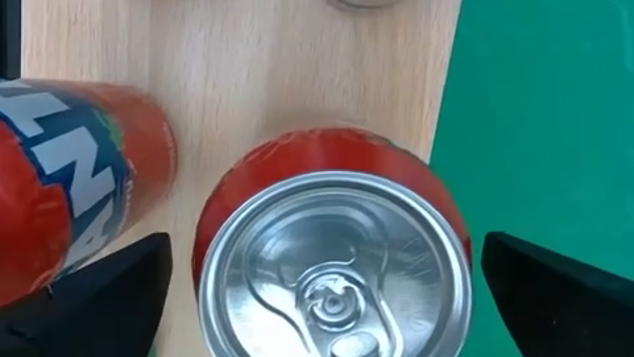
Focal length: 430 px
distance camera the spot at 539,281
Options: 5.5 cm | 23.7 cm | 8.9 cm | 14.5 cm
8.9 cm
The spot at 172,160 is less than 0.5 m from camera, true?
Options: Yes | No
Yes
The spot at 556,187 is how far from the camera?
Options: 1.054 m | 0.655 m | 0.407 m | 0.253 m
0.253 m
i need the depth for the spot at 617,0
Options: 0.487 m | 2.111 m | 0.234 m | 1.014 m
0.234 m
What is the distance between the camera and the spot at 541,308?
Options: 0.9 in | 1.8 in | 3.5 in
3.5 in
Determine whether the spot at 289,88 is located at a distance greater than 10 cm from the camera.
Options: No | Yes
Yes
